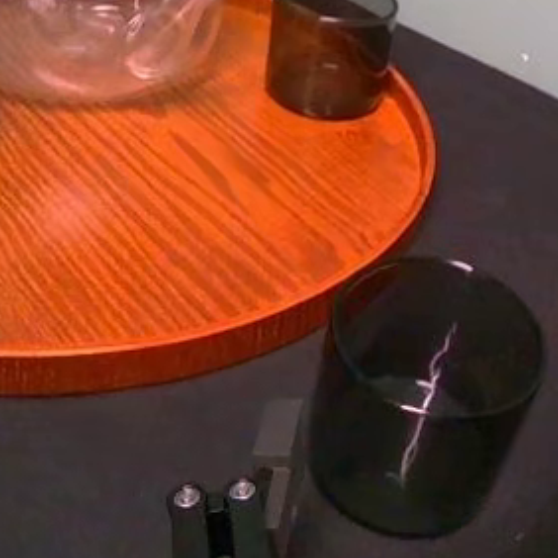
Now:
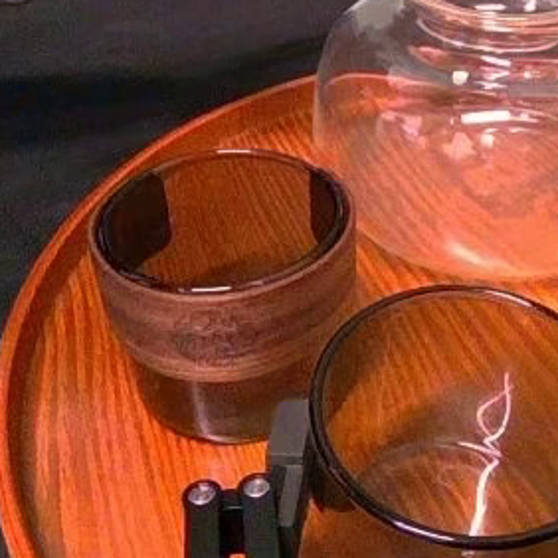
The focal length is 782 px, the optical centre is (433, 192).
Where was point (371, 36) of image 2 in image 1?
out of view
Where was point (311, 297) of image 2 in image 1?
out of view
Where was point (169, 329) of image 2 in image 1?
out of view
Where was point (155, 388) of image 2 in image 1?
out of view
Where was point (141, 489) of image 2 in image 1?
out of view
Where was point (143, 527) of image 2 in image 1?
out of view
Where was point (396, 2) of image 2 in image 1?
out of view
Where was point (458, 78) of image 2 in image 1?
out of view
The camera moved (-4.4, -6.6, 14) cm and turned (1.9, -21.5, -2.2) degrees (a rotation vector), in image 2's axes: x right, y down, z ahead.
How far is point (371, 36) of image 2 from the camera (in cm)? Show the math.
Match in image 1: out of view, so can't triangulate
Depth ≈ 27.5 cm
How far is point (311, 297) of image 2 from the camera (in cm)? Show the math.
Match in image 1: out of view, so can't triangulate
Depth ≈ 20.0 cm
